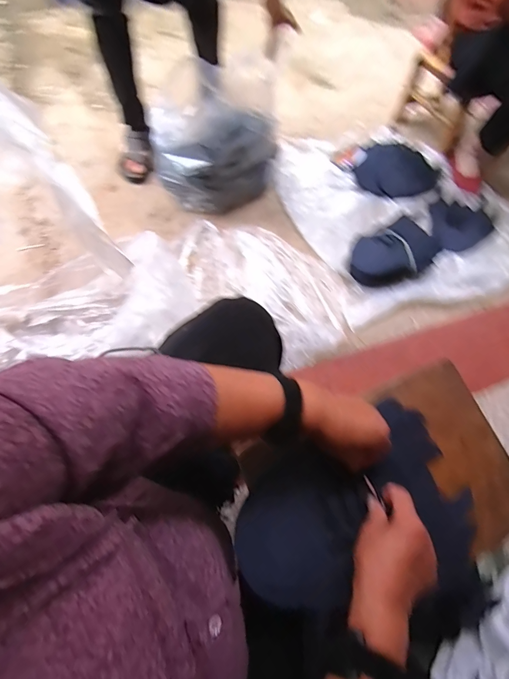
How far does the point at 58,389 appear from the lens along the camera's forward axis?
0.225m

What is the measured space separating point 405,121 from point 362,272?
0.801 meters

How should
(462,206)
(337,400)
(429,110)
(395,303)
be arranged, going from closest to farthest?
(337,400) < (395,303) < (462,206) < (429,110)

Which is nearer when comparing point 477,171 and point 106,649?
point 106,649

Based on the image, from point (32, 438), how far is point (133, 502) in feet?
0.597

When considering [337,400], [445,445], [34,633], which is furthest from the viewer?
[445,445]

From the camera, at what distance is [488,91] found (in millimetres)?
1153

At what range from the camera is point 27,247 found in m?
1.053

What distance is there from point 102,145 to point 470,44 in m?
1.264

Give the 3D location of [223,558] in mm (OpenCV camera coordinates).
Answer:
(-32, 231, 367)

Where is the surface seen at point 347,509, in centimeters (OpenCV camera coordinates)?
(10.7, 19.5, 40.0)

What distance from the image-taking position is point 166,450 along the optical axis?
27.9 cm

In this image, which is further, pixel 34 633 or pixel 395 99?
pixel 395 99

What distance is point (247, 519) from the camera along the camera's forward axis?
0.396m

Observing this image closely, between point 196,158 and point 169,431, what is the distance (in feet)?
3.031

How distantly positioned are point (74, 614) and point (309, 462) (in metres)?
0.283

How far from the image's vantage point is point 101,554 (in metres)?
0.212

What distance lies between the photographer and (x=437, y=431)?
1.514 feet

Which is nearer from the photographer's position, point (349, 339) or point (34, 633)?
point (34, 633)

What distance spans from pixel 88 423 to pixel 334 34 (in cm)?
202.9

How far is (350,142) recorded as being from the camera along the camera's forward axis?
130.7cm

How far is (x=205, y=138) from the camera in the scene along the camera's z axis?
0.939 m

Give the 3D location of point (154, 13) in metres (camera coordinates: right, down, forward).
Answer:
(-0.426, -1.389, 1.486)
